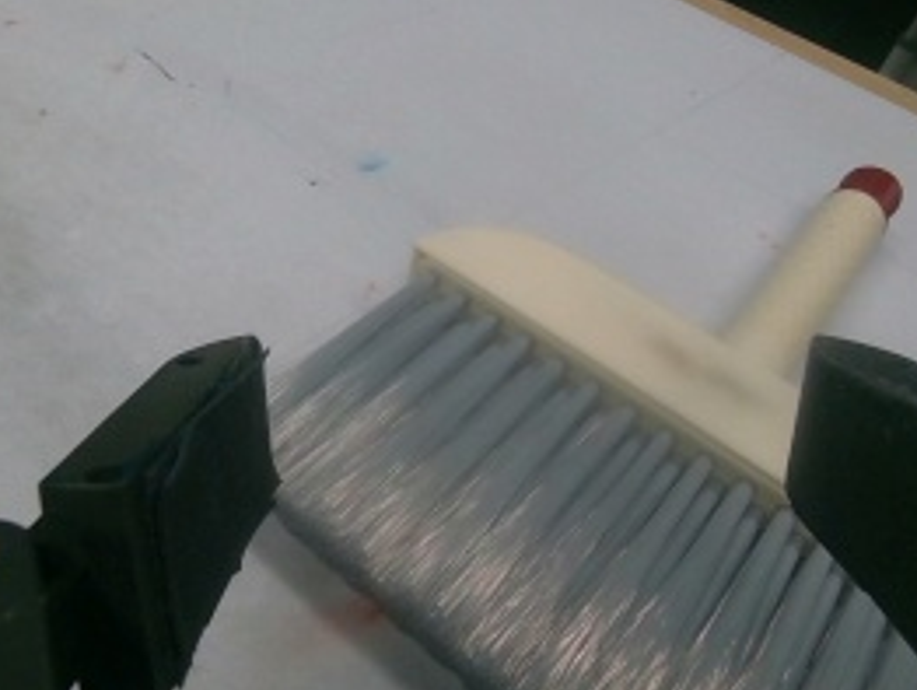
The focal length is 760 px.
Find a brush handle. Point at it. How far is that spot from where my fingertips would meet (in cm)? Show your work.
Where the fingertips would meet: pixel (531, 404), depth ≈ 11.2 cm
Brush handle: pixel (799, 295), depth ≈ 21.2 cm
Ahead = object depth - fingertip depth = 21.2 - 11.2 = 10.0 cm
Right of the fingertips ≈ 8.3 cm
Down from the fingertips ≈ -2.4 cm
Straight-line distance = sqrt(ahead^2 + right^2 + down^2) = sqrt(10.0^2 + 8.3^2 + (-2.4)^2) = 13.2 cm
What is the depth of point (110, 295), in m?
0.184
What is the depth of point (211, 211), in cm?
21.4
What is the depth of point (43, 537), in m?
0.066
